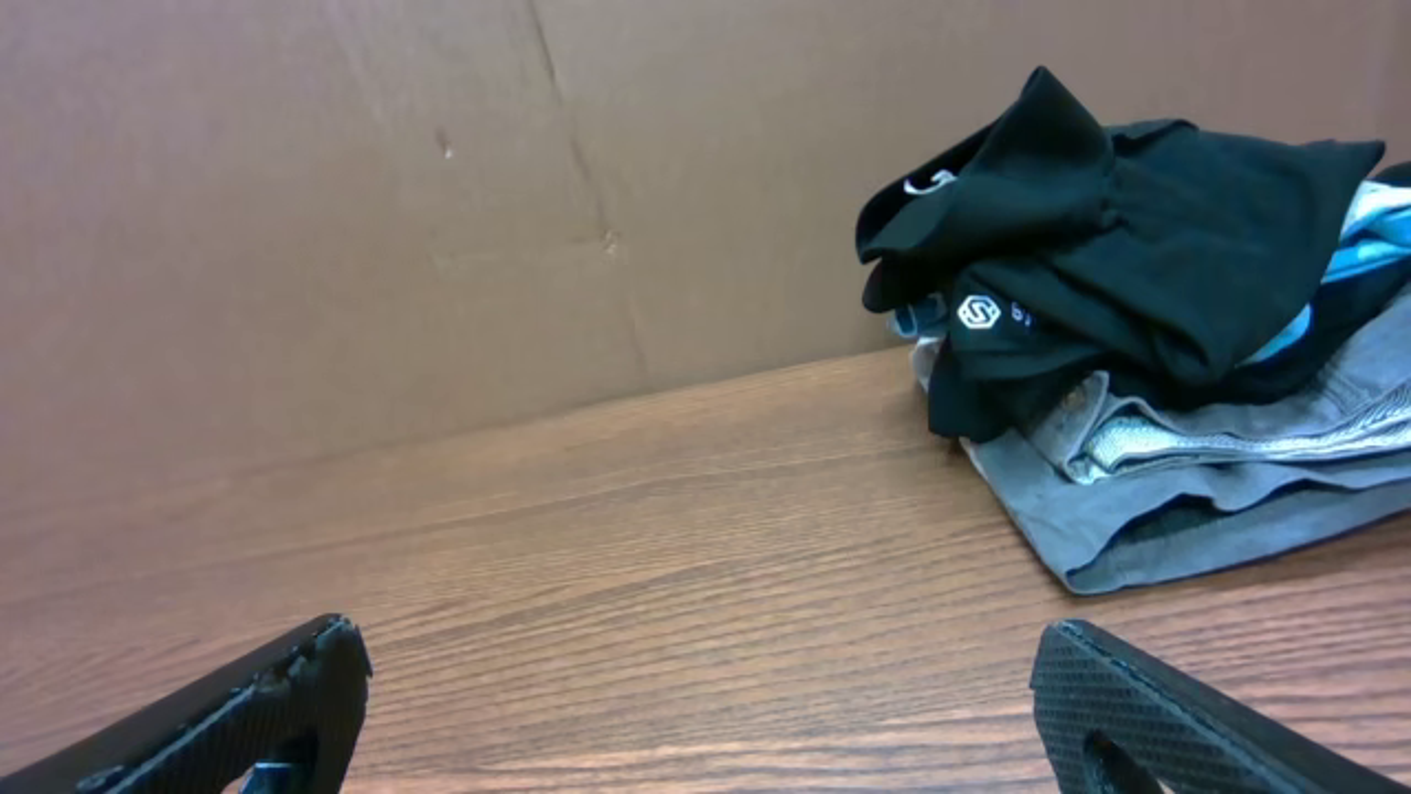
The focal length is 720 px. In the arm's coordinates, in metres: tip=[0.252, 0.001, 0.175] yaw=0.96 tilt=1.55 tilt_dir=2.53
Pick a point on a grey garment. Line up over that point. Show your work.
Grey garment: pixel (1149, 528)
Going straight down, the gripper lands: below the picture
Offset right in the picture ~ 0.172 m
Offset up in the picture ~ 0.199 m
Picture right, in the arm's axes = (cos(yaw), sin(yaw)) = (cos(0.96), sin(0.96)) = (0.574, 0.819)
Picture up, in the arm's axes = (-sin(yaw), cos(yaw)) = (-0.819, 0.574)
Move = offset right * picture right + offset up * picture up = 0.172 * (0.574, 0.819) + 0.199 * (-0.819, 0.574) = (-0.064, 0.255) m
Target = tip + move = (0.252, 0.001) + (-0.064, 0.255) = (0.188, 0.256) m
Length of the move = sqrt((-0.064)**2 + 0.255**2) = 0.263 m
Already lined up (within 0.02 m)? 0.263 >= 0.02, so no
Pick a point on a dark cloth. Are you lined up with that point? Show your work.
Dark cloth: pixel (1129, 243)
Going straight down, the gripper lands: below the picture
Offset right in the picture ~ 0.199 m
Offset up in the picture ~ 0.271 m
Picture right, in the arm's axes = (cos(yaw), sin(yaw)) = (cos(0.96), sin(0.96)) = (0.574, 0.819)
Picture up, in the arm's axes = (-sin(yaw), cos(yaw)) = (-0.819, 0.574)
Move = offset right * picture right + offset up * picture up = 0.199 * (0.574, 0.819) + 0.271 * (-0.819, 0.574) = (-0.108, 0.319) m
Target = tip + move = (0.252, 0.001) + (-0.108, 0.319) = (0.144, 0.320) m
Length of the move = sqrt((-0.108)**2 + 0.319**2) = 0.337 m
Lined up (within 0.02 m)? 0.337 >= 0.02, so no
